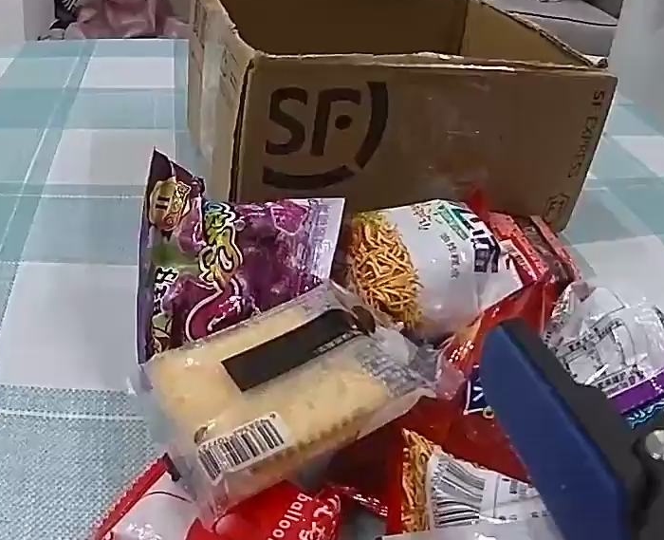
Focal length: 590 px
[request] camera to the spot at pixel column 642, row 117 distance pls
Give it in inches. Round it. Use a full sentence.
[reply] The spot at pixel column 642, row 117 has a depth from the camera of 21 in.
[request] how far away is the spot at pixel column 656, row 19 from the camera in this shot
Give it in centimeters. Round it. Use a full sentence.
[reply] From the viewpoint of this photo, the spot at pixel column 656, row 19 is 62 cm away.
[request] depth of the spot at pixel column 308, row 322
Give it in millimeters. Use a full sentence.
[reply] The spot at pixel column 308, row 322 has a depth from the camera of 192 mm.
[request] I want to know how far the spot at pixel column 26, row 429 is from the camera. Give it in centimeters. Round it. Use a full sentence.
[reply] From where the picture was taken, the spot at pixel column 26, row 429 is about 18 cm away.
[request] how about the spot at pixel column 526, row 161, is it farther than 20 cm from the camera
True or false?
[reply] true
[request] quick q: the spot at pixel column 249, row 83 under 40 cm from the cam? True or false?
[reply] true
